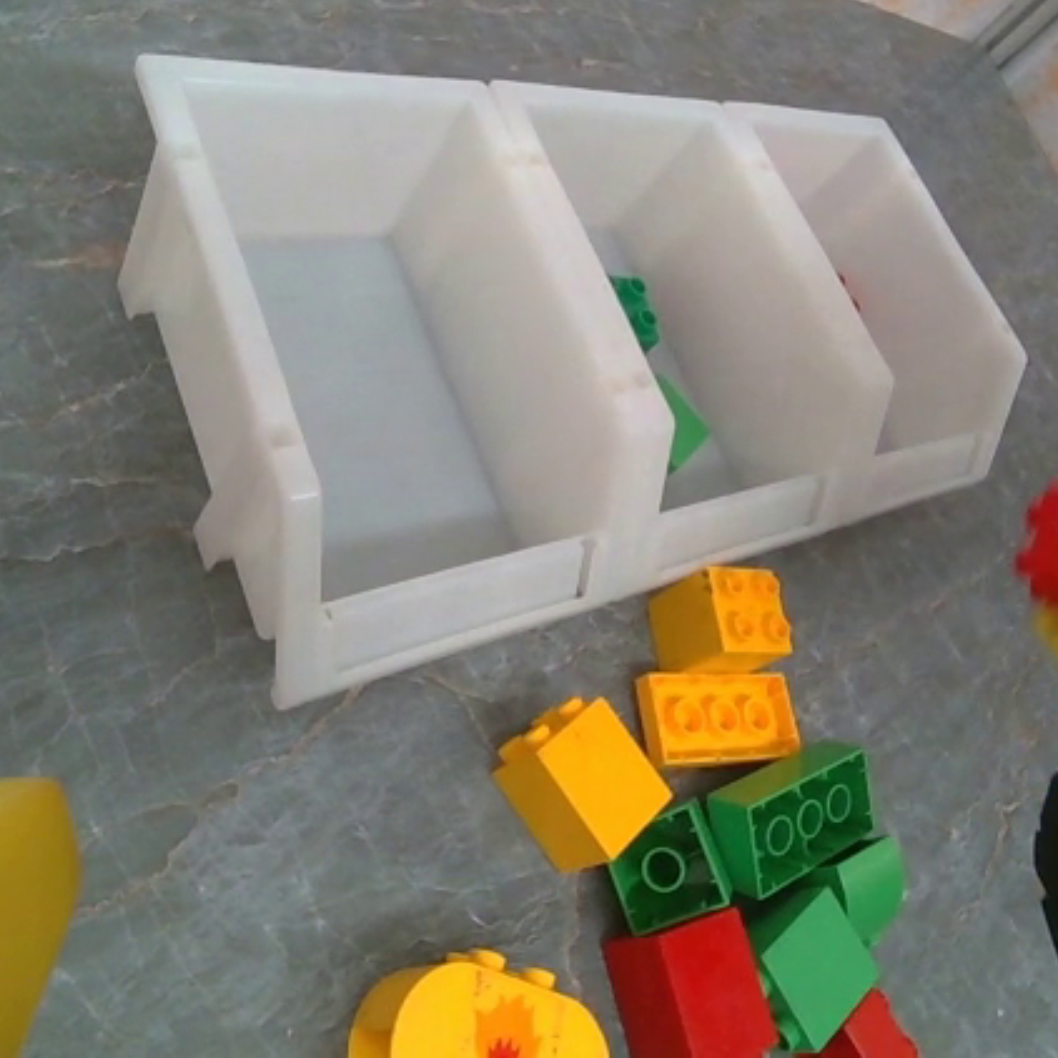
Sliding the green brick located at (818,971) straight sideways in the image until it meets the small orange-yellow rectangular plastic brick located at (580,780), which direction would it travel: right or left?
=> left
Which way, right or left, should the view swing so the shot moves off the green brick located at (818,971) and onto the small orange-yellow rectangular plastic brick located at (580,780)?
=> left
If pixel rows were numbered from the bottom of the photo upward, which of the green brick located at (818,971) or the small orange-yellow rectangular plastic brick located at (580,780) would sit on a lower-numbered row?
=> the green brick
